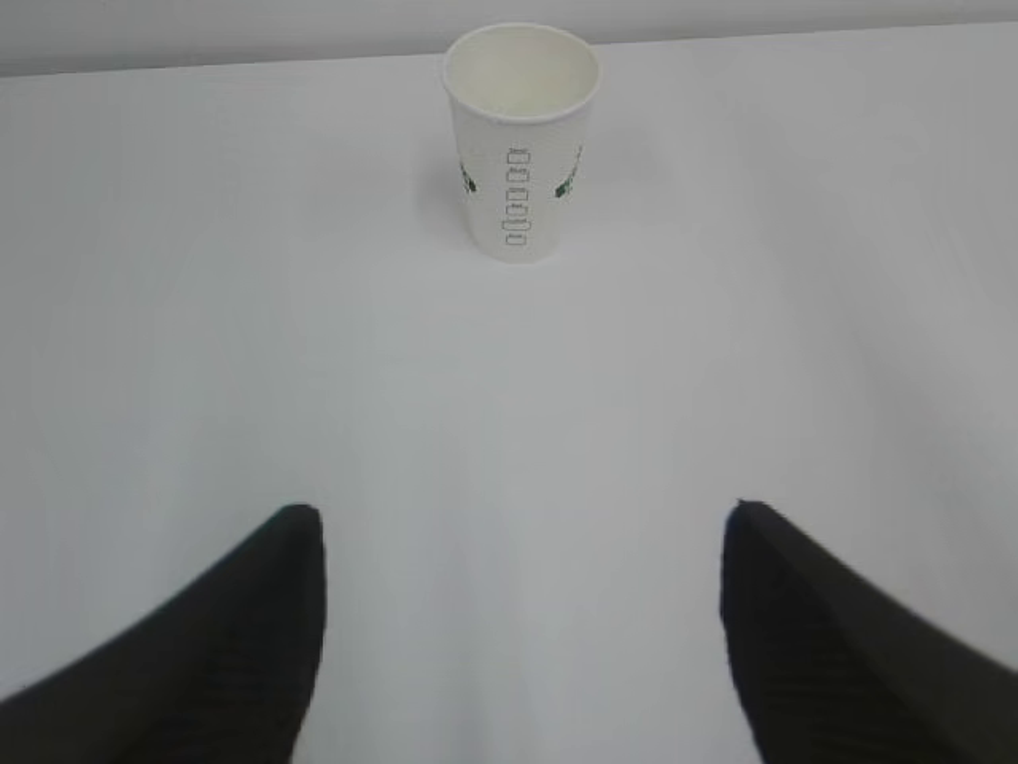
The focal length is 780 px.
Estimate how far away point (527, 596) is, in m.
0.35
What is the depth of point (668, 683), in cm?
33.2
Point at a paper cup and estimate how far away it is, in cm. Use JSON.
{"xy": [520, 142], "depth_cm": 40.3}
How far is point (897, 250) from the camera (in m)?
0.50
